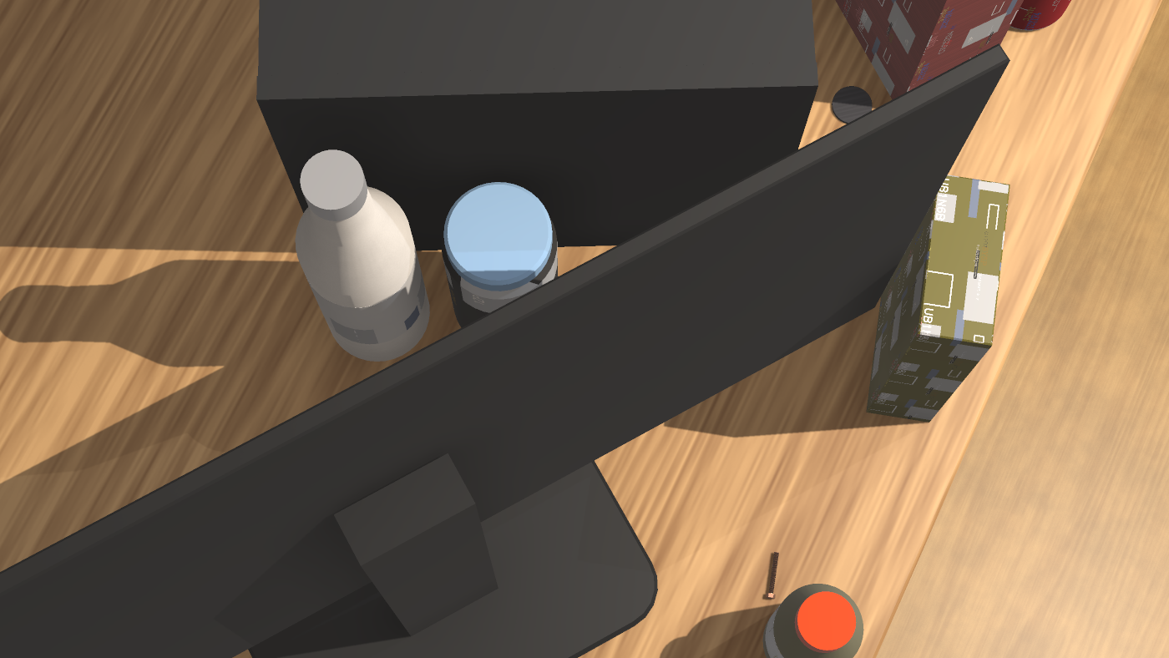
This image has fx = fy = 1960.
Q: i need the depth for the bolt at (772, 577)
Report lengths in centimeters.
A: ~110.5cm.
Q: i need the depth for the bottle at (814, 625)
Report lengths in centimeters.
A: ~100.2cm.
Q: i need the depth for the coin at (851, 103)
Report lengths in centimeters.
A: ~118.1cm.
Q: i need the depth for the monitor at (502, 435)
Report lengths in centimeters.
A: ~87.3cm.
